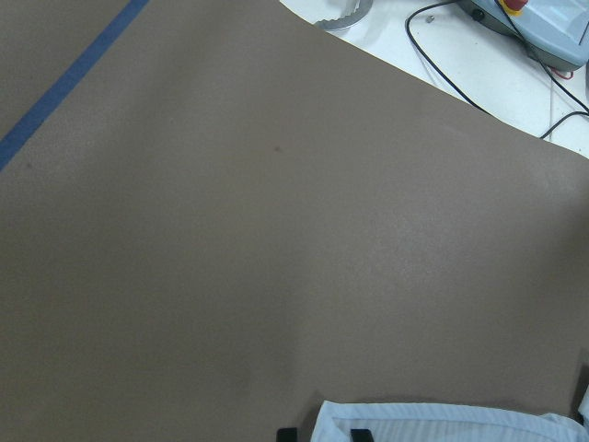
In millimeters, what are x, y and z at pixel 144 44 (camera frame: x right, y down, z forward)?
(-92, -110, 262)

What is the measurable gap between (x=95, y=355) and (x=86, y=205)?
0.238 feet

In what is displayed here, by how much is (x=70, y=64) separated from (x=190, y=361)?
17.8 centimetres

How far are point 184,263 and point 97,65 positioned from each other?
0.130 meters

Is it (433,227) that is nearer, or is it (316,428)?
(316,428)

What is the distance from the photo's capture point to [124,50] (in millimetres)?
256

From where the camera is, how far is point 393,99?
0.306 metres

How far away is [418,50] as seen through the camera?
50.7 cm

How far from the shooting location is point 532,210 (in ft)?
0.980

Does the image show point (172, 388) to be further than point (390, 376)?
No

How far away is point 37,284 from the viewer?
0.620 feet

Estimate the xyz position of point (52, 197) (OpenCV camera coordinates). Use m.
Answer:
(-0.117, -0.013, 0.207)

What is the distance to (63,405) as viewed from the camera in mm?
173

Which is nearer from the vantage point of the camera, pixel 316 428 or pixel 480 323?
pixel 316 428

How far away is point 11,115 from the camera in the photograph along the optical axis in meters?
0.219

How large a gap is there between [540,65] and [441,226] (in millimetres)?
437

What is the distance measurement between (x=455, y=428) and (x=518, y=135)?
0.224 meters

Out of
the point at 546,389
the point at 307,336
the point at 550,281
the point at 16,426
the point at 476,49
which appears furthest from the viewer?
the point at 476,49

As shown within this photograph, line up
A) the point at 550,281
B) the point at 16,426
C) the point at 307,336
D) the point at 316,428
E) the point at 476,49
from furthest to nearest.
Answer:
the point at 476,49 > the point at 550,281 > the point at 307,336 > the point at 316,428 > the point at 16,426

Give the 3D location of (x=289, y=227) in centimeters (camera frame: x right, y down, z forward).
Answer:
(-0.3, 0.2, 23.8)

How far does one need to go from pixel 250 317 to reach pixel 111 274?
68 millimetres

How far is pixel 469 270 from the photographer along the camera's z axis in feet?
0.856

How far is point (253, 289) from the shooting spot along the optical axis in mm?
217
